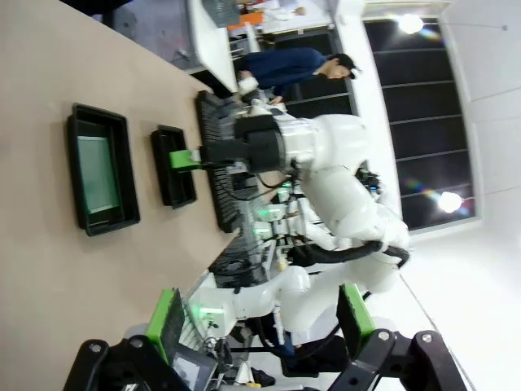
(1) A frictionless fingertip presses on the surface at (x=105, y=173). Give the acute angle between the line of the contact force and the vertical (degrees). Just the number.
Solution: 1
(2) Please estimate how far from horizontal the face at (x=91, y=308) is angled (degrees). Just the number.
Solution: 0
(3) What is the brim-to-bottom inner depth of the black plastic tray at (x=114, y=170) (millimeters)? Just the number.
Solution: 28
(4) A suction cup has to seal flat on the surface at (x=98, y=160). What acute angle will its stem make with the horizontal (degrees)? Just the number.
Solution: 89
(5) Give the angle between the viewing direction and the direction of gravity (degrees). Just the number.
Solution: 80
